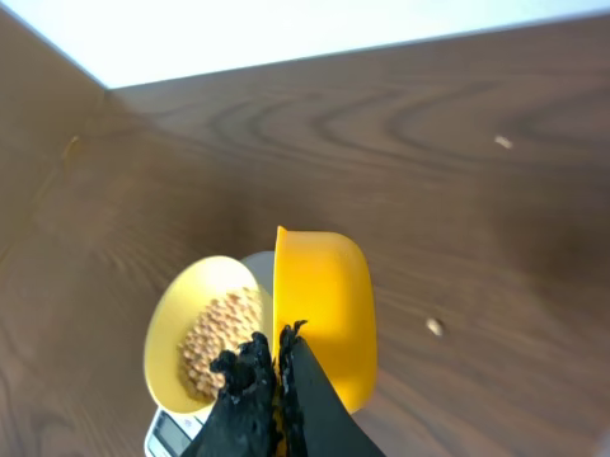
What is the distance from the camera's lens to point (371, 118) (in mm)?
425

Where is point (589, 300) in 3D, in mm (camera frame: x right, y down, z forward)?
(166, 42, 260)

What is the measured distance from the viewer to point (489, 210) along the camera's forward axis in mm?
317

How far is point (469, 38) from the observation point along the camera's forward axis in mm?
402

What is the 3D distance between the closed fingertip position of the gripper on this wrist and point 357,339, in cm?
3.6

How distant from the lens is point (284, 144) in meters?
0.483

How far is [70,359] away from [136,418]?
0.598 feet

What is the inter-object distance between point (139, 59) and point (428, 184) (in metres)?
0.640

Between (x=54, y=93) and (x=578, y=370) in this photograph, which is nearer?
(x=578, y=370)

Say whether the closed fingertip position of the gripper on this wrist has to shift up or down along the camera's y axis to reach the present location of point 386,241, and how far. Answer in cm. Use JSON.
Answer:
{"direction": "up", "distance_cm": 2.3}

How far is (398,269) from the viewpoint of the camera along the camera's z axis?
33.3cm

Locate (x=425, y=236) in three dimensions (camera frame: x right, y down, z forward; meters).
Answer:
(0.093, 0.006, 0.333)

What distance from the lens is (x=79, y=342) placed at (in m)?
0.532

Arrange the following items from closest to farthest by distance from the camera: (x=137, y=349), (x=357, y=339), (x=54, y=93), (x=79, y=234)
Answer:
(x=357, y=339), (x=137, y=349), (x=79, y=234), (x=54, y=93)

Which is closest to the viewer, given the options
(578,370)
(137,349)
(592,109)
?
(578,370)

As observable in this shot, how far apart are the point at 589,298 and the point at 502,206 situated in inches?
3.23

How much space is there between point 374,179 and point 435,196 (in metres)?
0.062

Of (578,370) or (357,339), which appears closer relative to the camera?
(357,339)

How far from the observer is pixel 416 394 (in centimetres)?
28.5

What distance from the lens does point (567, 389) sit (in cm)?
24.6

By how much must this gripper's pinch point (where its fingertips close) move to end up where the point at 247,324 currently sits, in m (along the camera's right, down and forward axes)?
(-0.036, 0.042, 0.232)

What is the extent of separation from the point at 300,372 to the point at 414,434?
0.235m

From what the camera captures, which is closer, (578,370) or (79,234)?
(578,370)

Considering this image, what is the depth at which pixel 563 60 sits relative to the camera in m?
0.340

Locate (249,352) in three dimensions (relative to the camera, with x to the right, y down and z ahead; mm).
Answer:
(-12, 27, 90)

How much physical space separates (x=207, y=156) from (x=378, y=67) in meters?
0.252

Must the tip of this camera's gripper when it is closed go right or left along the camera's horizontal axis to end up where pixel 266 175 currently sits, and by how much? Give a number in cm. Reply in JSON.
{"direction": "left", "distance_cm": 3.5}
